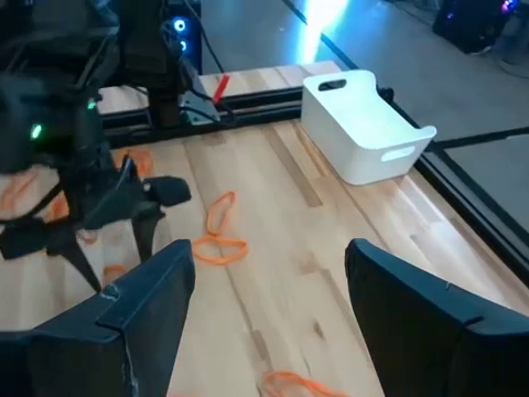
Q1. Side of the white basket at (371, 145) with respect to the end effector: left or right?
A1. Right

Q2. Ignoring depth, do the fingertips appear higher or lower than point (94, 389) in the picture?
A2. Higher

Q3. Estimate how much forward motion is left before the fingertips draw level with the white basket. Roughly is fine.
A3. Roughly 0.39 m

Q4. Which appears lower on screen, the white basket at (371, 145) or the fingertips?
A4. The fingertips

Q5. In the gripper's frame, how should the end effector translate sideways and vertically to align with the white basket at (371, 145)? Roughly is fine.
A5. Right by 0.17 m / down by 0.05 m

